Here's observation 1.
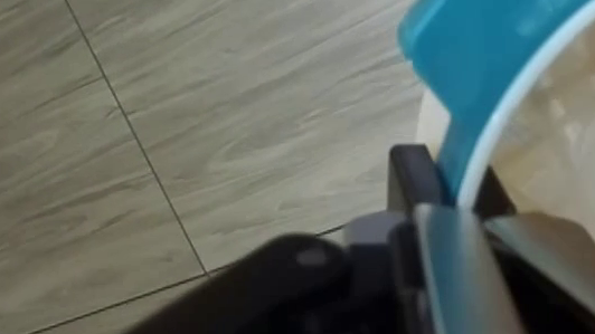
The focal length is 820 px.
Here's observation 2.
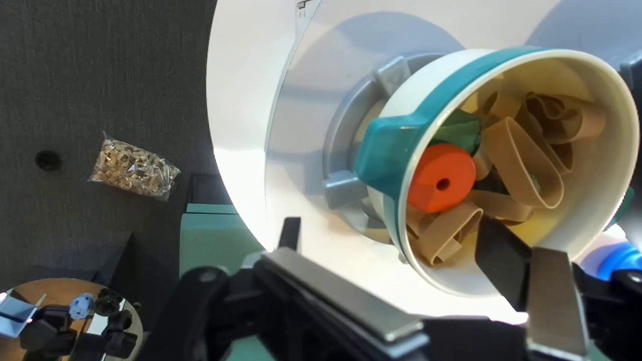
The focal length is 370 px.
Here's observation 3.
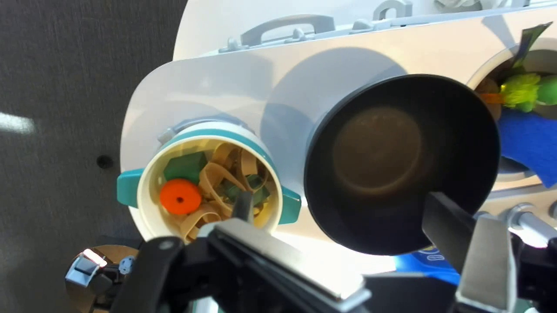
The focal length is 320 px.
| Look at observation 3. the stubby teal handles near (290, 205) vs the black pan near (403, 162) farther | the black pan |
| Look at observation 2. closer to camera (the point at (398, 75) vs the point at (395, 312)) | the point at (395, 312) |
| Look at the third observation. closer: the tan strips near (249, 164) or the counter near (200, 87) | the tan strips |
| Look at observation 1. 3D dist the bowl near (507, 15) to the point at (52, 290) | 6.5ft |
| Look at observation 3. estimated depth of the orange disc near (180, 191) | 0.9ft |
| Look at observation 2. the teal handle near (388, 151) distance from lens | 0.5ft |
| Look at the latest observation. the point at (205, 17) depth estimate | 2.3ft |
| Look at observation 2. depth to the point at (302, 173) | 0.8ft |
